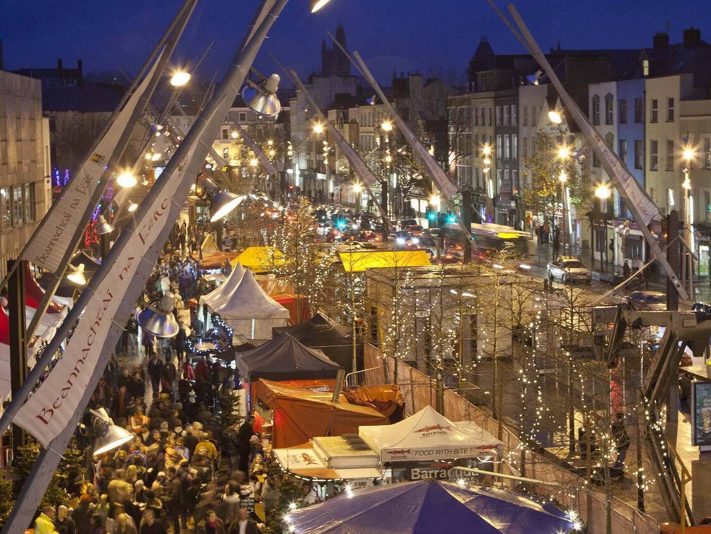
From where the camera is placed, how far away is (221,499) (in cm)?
2010

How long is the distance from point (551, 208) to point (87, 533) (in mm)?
63259

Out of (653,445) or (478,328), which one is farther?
(478,328)

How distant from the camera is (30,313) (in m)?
32.1

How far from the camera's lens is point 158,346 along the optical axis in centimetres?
4063

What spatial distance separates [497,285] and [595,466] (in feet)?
45.5

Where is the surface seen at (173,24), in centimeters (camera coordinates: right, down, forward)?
(-255, -339, 1784)

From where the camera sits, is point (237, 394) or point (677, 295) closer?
point (677, 295)

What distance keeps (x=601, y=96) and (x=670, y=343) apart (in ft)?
207

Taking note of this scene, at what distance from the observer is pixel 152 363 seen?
112 ft

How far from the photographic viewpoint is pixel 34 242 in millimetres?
15686

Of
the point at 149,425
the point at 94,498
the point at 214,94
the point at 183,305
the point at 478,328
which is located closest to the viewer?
the point at 214,94

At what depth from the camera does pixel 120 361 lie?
39.8 meters

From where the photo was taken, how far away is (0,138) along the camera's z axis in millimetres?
58657

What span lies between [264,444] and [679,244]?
75.9 feet

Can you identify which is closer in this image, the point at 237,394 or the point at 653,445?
the point at 653,445

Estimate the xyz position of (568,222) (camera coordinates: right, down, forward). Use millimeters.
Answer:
(12885, -2690, 76776)

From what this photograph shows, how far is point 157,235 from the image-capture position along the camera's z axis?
11306mm

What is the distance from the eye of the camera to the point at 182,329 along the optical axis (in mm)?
40758

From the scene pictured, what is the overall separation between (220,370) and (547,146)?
160 feet

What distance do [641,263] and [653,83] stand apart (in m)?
10.6

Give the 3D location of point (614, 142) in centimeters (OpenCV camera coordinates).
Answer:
(1550, -742, 7582)

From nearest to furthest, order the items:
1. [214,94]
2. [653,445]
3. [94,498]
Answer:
1. [214,94]
2. [653,445]
3. [94,498]
